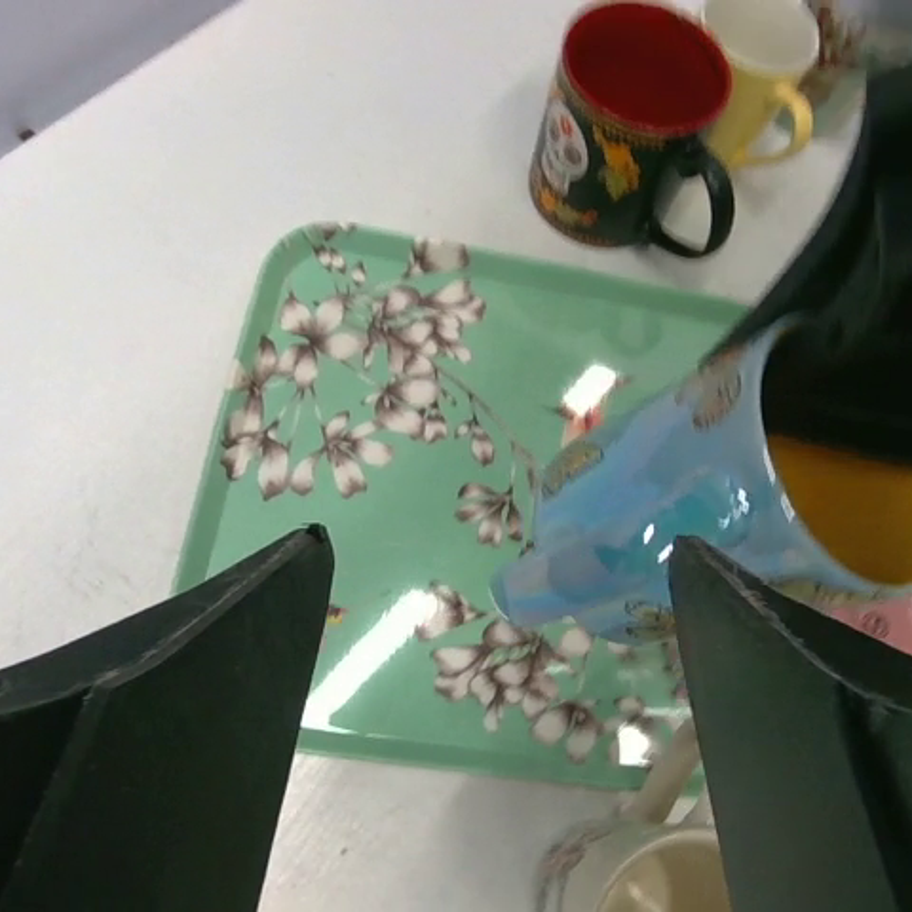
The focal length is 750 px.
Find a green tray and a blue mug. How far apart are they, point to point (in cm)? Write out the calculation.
Green tray: at (403, 371), depth ≈ 45.2 cm
Blue mug: at (679, 466), depth ≈ 20.4 cm
Gap across the image ≈ 12.7 cm
Depth gap = 45.2 − 20.4 = 24.8 cm
Distance = √(gap across the image² + depth gap²) = √(12.7² + 24.8²) = 27.9 cm
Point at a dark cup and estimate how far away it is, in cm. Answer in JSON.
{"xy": [641, 86], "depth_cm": 48.9}
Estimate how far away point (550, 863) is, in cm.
36.8
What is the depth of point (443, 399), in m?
0.45
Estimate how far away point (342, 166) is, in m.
0.50
